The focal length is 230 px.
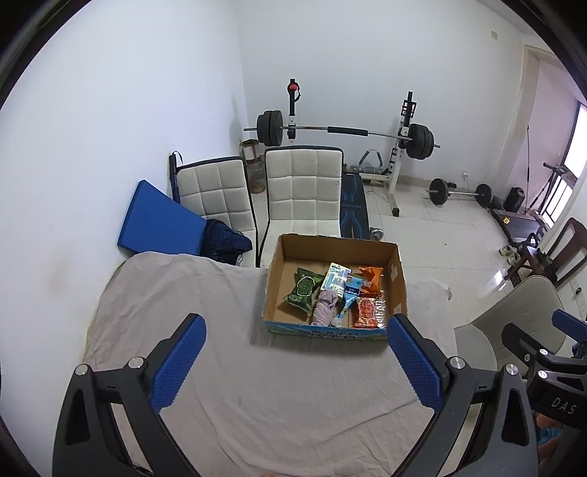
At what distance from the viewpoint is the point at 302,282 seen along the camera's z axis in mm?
614

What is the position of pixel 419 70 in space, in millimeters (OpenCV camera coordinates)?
(1077, -1523, 1293)

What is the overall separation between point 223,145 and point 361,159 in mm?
1316

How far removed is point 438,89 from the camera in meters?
1.364

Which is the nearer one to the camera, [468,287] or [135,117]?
[135,117]

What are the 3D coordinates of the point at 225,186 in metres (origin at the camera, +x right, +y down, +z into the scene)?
(-0.354, -0.288, 1.056)

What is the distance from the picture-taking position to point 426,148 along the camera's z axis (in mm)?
1494

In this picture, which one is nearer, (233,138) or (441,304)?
(441,304)

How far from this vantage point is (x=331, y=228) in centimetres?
125.8

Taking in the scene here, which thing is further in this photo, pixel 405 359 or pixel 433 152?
pixel 433 152

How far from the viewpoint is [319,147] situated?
105.6cm

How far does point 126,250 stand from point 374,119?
2.098m

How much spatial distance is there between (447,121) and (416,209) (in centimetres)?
98.2

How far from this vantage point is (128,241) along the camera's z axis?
652 mm

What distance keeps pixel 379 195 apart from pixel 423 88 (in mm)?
1190

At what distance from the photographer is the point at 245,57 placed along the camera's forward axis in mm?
1429

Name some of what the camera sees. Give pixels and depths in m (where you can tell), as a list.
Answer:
- green packet (302, 292): 0.594 m
- orange packet (371, 279): 0.591 m
- purple cloth (324, 307): 0.554 m
- open cardboard box (400, 279): 0.532 m
- grey cloth-covered table (183, 315)
- blue mat (157, 220): 0.797 m

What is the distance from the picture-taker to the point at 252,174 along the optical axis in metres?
1.989
